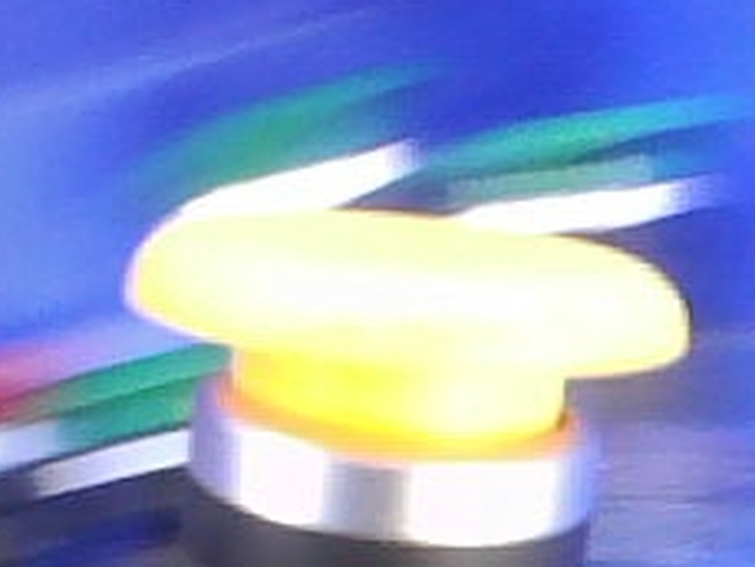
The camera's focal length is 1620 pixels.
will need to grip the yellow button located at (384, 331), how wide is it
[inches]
around 0.7 inches
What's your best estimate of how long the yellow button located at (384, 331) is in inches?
around 1.6 inches
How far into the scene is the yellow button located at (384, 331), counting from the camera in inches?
around 4.3 inches
